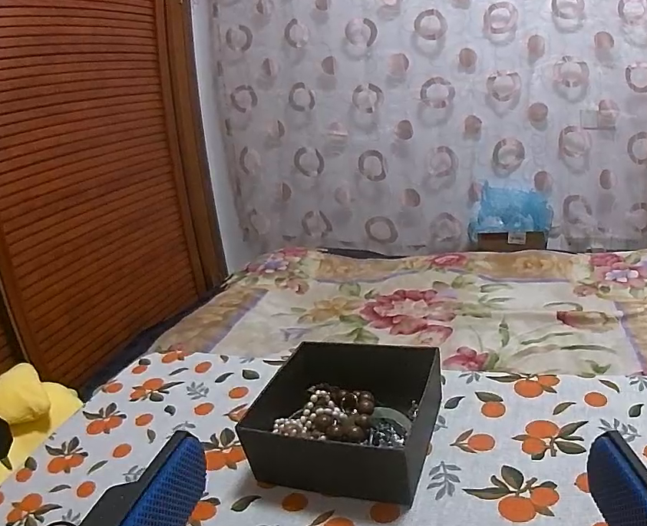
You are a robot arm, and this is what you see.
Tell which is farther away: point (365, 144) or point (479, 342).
point (365, 144)

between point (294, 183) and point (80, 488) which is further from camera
point (294, 183)

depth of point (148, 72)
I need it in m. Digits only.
1.28

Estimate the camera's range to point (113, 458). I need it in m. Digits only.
0.39

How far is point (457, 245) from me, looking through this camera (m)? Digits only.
2.21

